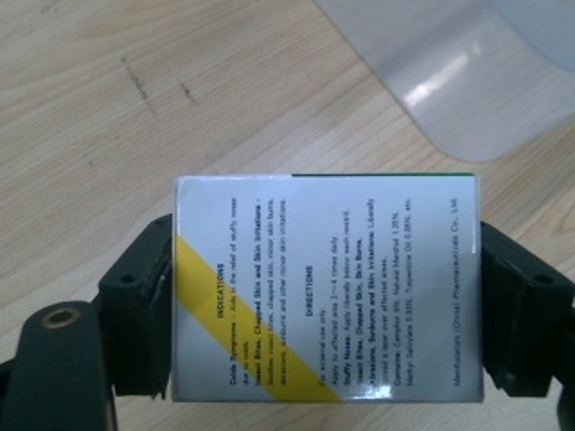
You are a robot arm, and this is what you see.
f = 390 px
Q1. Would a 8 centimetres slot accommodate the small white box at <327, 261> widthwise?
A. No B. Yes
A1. B

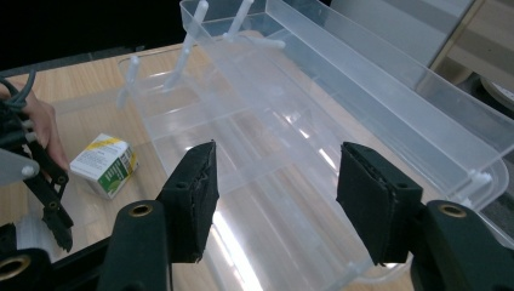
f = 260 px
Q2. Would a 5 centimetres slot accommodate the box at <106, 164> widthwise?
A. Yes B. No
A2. B

